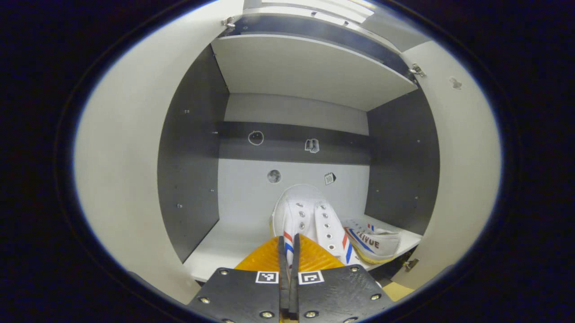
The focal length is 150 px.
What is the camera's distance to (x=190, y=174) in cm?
21.8

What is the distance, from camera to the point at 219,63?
24.9 centimetres

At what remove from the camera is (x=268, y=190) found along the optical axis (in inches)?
16.64

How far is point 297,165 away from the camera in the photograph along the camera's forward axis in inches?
17.05

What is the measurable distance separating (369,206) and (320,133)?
35.7cm

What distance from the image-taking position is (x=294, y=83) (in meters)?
0.370

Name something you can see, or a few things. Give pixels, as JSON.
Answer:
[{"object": "white sneaker", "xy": [310, 220]}]

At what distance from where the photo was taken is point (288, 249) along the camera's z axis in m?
0.101

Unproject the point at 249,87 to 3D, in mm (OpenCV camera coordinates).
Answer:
(-117, -266, 383)

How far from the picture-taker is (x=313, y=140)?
0.440m

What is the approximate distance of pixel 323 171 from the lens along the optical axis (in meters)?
0.451

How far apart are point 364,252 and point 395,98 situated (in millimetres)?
509

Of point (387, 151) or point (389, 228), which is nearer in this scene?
point (389, 228)

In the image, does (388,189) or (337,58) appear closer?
(337,58)

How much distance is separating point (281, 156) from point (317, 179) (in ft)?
0.470

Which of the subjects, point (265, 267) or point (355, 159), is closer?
point (265, 267)

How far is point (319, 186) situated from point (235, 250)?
0.330m

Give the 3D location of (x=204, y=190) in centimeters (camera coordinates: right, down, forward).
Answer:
(-19.0, 7.3, 28.6)
